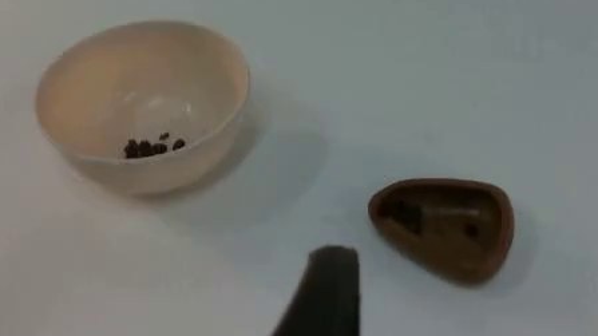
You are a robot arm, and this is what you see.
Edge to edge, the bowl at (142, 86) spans 14 cm.
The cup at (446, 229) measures 6 cm across.
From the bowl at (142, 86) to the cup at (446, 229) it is 25 cm.
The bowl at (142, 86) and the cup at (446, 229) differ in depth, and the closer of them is the cup.
